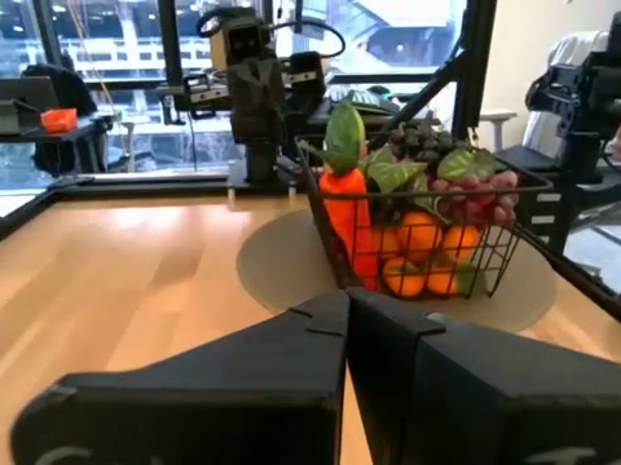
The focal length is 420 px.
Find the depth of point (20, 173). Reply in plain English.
Close to 124 inches.
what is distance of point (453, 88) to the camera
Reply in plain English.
Approximately 30 inches.
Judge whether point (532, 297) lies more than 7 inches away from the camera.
yes
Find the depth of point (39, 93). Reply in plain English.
Looks like 76 inches.
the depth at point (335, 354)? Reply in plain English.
Approximately 2 inches.
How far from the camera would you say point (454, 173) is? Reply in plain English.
18 inches.
